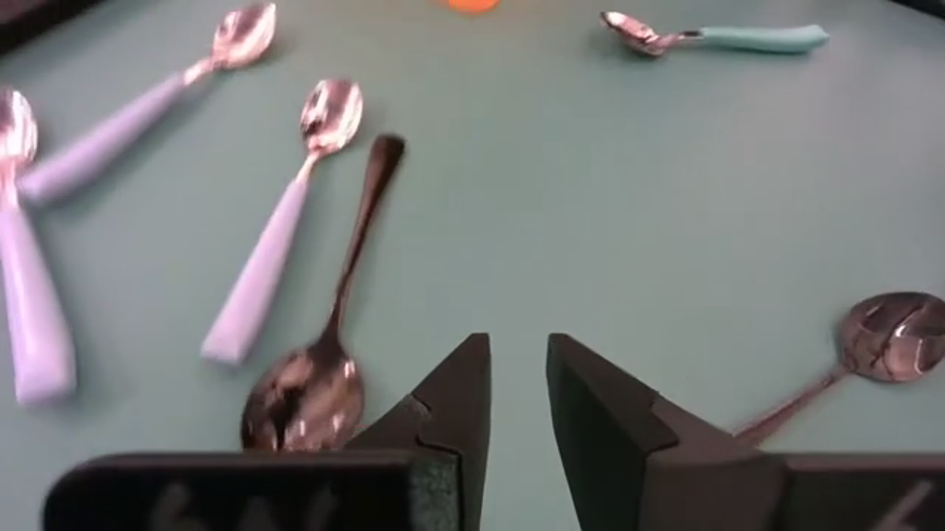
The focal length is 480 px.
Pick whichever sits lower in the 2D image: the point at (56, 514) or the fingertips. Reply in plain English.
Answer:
In the 2D image, the point at (56, 514) appears lower than the fingertips.
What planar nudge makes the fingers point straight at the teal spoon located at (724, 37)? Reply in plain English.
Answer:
Go 165 mm to the right and 96 mm up.
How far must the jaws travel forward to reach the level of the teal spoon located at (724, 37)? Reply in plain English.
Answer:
The teal spoon located at (724, 37): 278 mm.
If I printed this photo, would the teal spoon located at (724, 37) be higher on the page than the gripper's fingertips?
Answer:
Yes.
